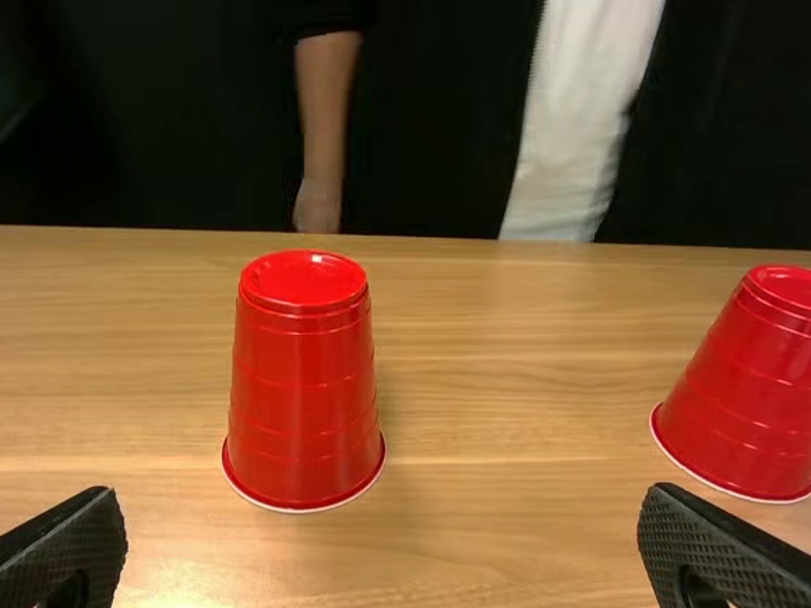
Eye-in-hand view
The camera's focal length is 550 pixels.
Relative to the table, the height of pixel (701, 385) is 48 millimetres.
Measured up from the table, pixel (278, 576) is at 0 millimetres.
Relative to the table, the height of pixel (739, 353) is 77 millimetres.
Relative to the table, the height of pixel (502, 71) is 174 millimetres.
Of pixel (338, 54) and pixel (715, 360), pixel (715, 360) is lower.
